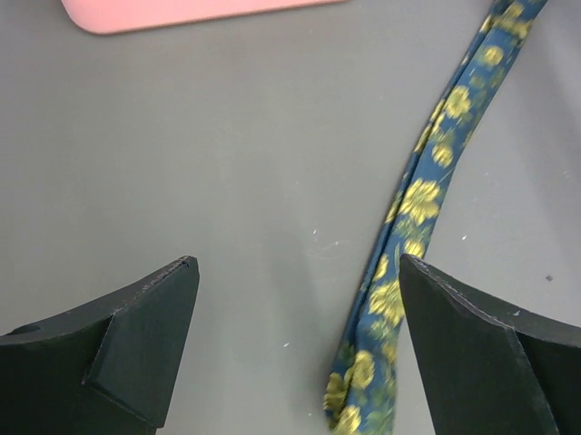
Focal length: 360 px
am i left of the blue floral fabric at (361, 389)
Options: Yes | No
Yes
